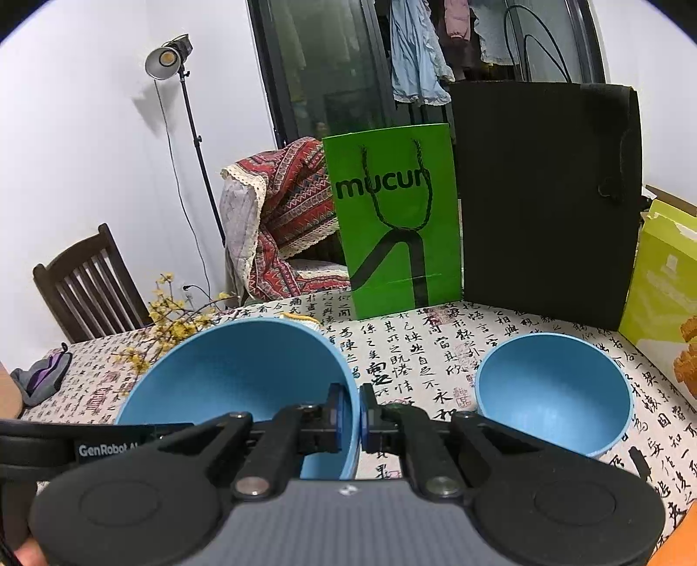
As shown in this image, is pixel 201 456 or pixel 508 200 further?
pixel 508 200

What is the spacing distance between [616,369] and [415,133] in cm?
36.8

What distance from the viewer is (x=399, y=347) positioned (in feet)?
1.438

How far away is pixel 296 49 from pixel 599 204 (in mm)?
1901

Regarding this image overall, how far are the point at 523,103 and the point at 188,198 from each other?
172.0cm

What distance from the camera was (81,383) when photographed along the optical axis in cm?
48.6

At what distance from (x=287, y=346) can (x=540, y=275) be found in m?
0.385

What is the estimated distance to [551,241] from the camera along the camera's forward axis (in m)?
0.368

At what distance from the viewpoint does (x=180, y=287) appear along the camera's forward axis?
156.8 cm

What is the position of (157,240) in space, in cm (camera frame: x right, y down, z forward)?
(-96.3, -36.7, 139.5)

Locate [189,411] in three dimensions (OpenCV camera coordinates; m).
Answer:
(-0.106, 0.064, 0.189)

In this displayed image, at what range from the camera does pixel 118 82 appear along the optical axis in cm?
95.6

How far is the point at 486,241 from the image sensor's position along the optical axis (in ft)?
1.413

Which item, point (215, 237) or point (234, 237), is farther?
point (215, 237)

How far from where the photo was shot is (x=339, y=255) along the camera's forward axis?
1220 mm

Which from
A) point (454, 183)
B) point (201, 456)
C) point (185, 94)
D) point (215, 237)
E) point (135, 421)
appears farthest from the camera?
point (215, 237)

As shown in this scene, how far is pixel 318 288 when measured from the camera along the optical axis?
96.1 centimetres

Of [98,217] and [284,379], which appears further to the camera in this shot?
[98,217]

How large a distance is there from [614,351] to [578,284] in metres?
0.108

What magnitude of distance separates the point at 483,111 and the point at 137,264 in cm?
142.2

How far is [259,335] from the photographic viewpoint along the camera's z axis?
0.618ft

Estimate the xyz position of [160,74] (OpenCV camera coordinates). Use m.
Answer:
(-0.909, -1.152, 1.029)

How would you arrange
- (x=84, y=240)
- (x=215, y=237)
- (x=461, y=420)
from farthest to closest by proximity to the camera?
(x=215, y=237) → (x=84, y=240) → (x=461, y=420)
